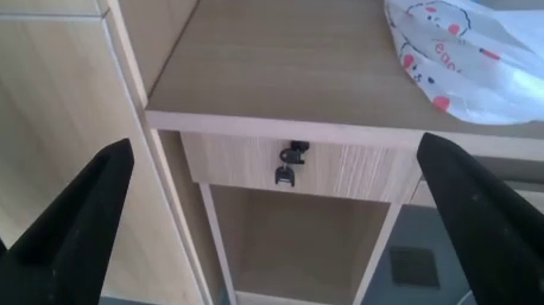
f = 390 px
Is the bag located at [500, 52] farther from the camera than the point located at [288, 165], or is it the other way around?
=> The point located at [288, 165].
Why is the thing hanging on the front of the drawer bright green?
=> It isn't green; it's black.
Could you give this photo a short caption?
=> A robot gripper faces a light wooden desk with a small drawer.
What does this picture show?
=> Two dark gripper fingers frame a pale wood-grain desk with something small and black hanging from its drawer front, an open compartment below, and a white patterned sheet or bag on top.
